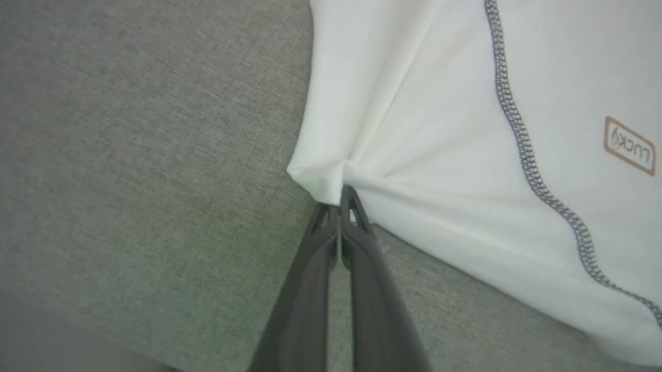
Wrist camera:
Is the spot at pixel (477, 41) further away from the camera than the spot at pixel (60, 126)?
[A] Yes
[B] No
[A]
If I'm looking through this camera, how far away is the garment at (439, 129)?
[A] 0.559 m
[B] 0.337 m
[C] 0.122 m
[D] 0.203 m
[C]
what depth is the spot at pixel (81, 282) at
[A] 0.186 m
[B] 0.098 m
[B]
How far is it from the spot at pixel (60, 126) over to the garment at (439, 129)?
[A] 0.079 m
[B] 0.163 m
[B]
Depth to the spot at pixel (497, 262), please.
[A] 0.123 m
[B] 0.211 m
[A]
